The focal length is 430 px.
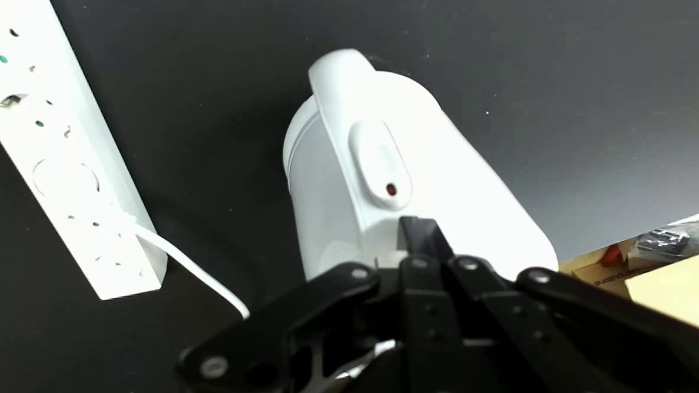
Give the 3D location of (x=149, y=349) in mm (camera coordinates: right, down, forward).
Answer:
(-206, 157, 439)

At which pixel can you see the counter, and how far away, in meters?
(563, 96), 0.363 meters

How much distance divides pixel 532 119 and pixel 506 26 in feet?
0.29

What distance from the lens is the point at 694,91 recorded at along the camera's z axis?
0.39 m

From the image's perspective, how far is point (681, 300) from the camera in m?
1.31

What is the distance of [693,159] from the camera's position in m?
0.43

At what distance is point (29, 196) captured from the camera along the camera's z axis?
0.32 m

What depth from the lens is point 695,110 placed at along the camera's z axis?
0.40m

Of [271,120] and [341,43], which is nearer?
[341,43]

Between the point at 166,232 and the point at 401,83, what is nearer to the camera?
the point at 401,83

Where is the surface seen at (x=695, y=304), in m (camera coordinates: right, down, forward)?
(1.026, 0.321, 1.301)

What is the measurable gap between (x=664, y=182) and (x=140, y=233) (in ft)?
1.60

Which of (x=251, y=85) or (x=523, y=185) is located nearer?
(x=251, y=85)

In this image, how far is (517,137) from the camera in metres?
0.38

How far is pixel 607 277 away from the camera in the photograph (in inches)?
61.53

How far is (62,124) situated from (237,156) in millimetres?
116

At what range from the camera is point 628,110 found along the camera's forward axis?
0.38 meters

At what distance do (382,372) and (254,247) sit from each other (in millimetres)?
319
